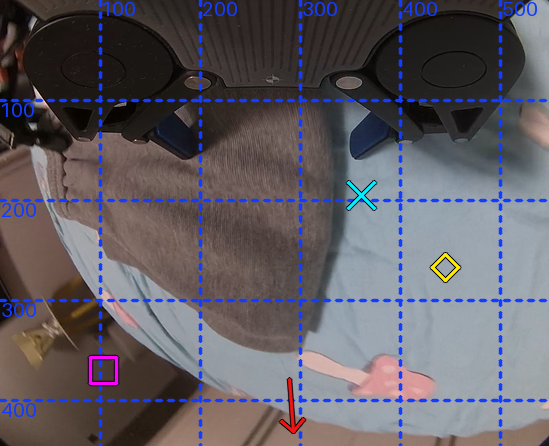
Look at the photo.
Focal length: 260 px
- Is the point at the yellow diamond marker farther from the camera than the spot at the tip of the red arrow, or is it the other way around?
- the spot at the tip of the red arrow
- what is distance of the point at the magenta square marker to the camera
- 158 centimetres
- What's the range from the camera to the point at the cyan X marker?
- 15 centimetres
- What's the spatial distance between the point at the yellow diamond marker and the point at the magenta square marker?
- 248 centimetres
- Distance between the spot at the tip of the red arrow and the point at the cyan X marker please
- 122 centimetres
